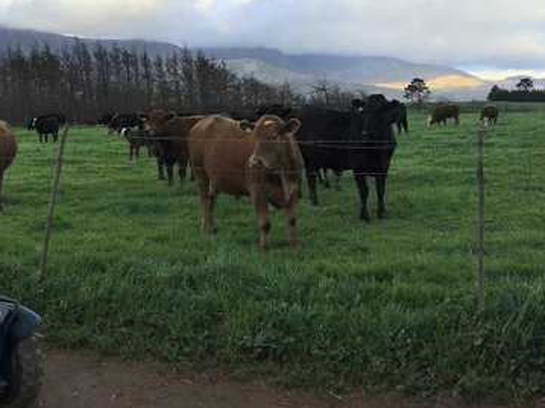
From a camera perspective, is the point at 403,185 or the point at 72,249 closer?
the point at 72,249

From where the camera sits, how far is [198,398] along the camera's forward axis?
18.6 ft

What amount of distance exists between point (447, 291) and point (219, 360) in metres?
2.03

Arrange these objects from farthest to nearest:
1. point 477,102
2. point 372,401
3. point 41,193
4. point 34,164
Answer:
1. point 477,102
2. point 34,164
3. point 41,193
4. point 372,401

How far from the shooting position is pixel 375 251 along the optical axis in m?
9.52

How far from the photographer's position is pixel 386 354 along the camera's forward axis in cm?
604

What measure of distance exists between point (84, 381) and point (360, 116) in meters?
9.61

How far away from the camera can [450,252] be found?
9.32 metres

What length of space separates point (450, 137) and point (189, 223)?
18.9 m

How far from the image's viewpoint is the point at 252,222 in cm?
1162

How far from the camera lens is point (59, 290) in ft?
24.5

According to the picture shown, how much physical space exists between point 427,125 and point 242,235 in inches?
1240

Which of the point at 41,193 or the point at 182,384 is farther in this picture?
the point at 41,193

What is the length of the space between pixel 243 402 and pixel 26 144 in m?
28.3

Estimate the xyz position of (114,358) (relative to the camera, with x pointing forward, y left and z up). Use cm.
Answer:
(641, 123, -119)

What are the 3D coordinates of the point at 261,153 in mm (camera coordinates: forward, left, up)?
(9879, 147, 607)

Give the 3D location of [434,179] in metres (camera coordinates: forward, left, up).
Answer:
(16.73, -3.20, 0.51)

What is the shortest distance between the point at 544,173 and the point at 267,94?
56.9 m

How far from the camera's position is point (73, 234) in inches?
415

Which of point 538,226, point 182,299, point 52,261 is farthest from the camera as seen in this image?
point 538,226

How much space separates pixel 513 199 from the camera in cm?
1392

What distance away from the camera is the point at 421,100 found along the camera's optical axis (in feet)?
184

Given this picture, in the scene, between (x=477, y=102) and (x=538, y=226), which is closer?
(x=538, y=226)
